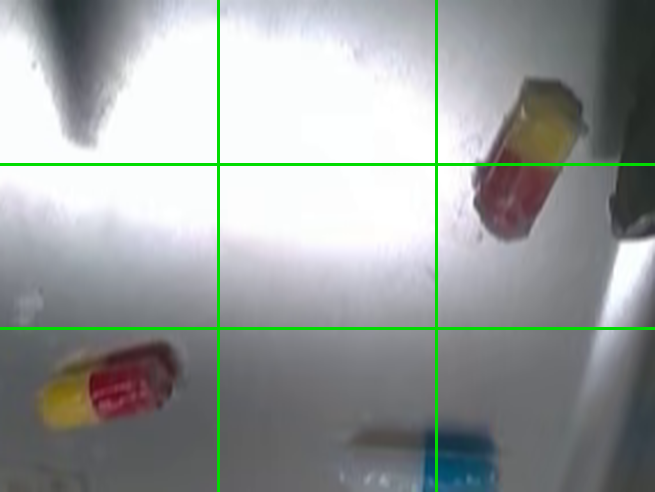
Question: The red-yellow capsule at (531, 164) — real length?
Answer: 0.8 inches

